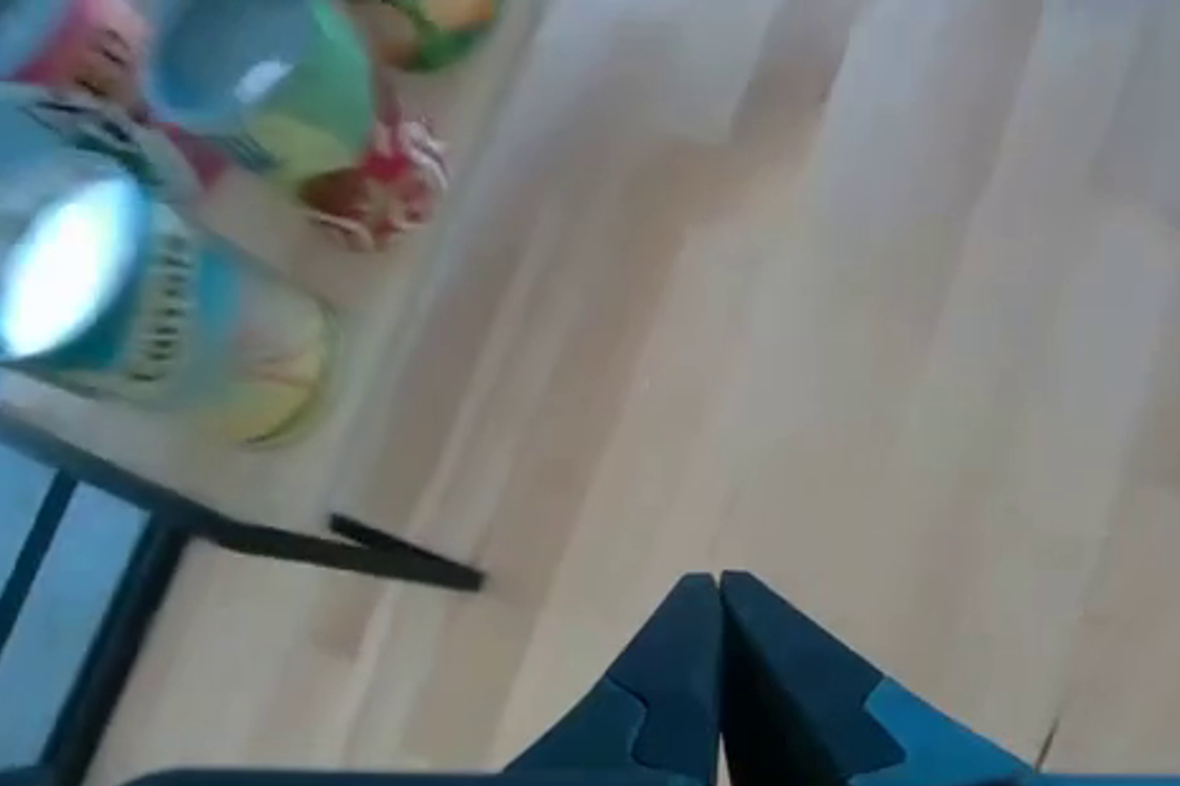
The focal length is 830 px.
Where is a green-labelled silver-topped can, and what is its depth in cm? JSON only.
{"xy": [113, 303], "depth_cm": 23.3}
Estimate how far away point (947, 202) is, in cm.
41.7
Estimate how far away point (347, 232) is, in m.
0.320
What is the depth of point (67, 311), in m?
0.235
